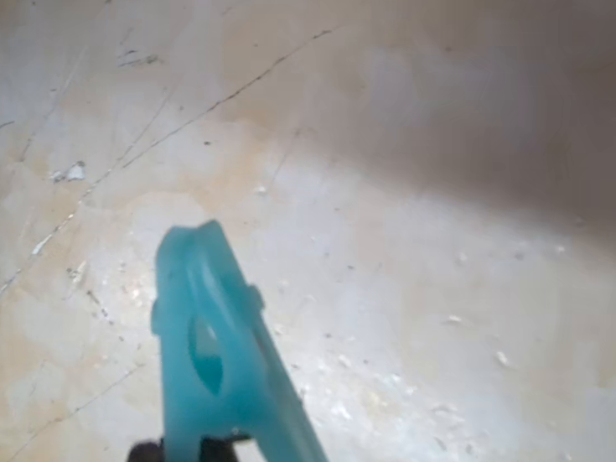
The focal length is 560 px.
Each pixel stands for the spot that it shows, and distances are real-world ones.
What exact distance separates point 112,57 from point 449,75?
0.336ft

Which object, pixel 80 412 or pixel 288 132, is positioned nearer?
pixel 288 132

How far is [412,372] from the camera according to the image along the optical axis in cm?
18.0

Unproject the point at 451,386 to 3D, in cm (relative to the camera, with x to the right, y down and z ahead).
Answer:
(3.7, 4.0, 17.9)

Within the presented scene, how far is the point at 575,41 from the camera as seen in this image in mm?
154

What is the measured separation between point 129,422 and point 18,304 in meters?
0.059

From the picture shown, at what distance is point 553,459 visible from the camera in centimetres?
17.8

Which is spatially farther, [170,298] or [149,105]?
[149,105]

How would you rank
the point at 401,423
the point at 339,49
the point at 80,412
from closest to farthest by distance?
1. the point at 339,49
2. the point at 401,423
3. the point at 80,412

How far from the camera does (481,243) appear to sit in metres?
0.168

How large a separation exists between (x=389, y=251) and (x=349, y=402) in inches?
1.82

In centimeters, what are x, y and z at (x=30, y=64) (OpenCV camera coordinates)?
(-9.8, -5.5, 18.0)

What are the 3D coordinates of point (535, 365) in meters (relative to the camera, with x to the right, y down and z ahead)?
(0.057, 0.032, 0.173)

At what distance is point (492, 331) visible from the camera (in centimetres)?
17.3

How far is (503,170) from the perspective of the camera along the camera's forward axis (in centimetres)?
16.3

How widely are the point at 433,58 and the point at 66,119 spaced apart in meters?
0.119

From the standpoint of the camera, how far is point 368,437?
18.7cm

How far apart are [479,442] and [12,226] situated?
16.6 centimetres

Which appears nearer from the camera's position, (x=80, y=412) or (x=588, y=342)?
(x=588, y=342)

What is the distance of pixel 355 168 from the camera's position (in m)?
0.169

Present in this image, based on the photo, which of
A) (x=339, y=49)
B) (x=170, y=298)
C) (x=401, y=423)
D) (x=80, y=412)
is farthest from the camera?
(x=80, y=412)

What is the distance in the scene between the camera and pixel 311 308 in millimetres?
181

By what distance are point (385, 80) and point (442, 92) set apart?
0.015 m
